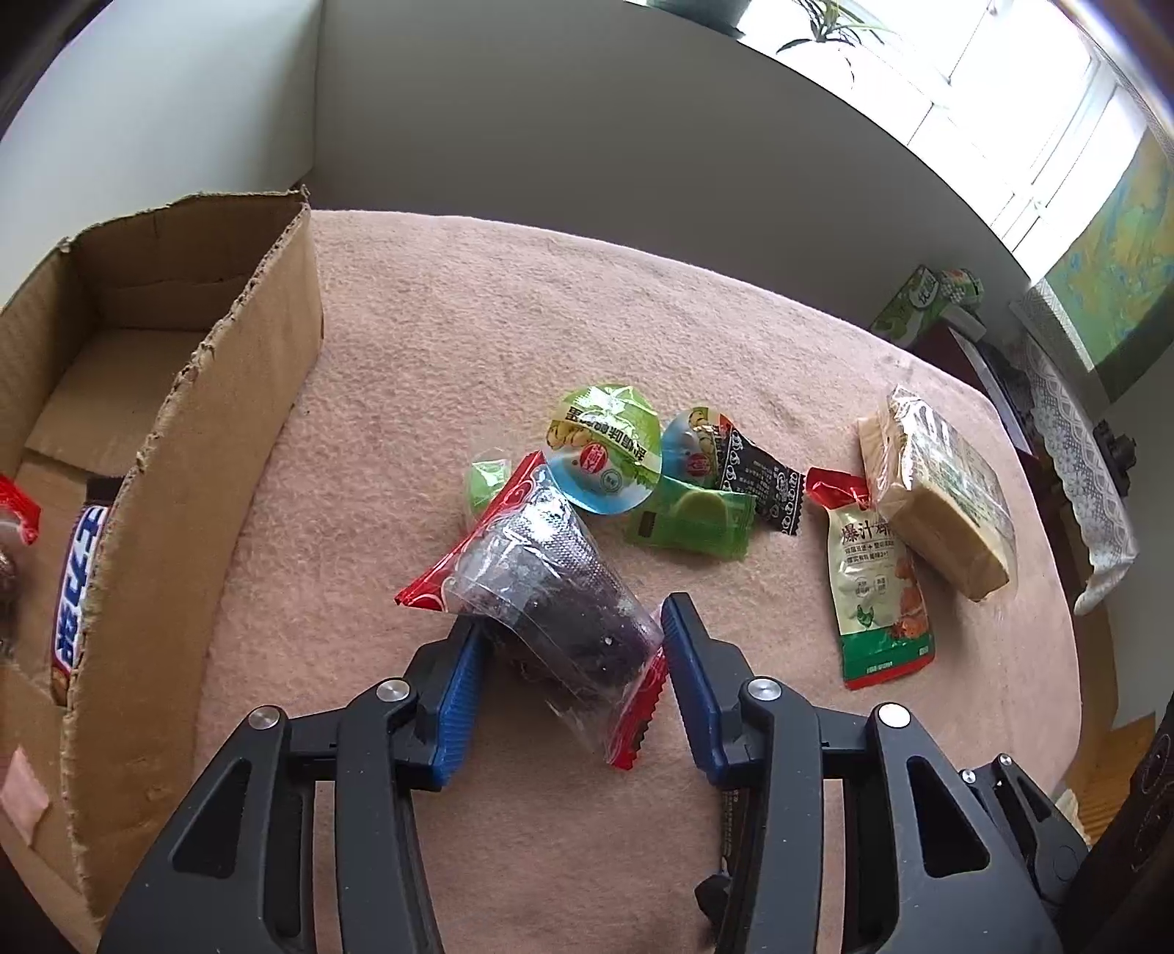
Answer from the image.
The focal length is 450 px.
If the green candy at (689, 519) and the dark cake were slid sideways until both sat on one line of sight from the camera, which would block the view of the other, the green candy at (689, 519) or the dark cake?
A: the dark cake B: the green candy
A
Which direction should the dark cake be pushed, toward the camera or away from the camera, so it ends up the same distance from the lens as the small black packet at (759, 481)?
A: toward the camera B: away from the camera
B
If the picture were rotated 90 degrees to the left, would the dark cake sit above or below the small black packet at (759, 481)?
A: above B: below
B
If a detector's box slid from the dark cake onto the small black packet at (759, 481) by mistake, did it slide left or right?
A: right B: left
A
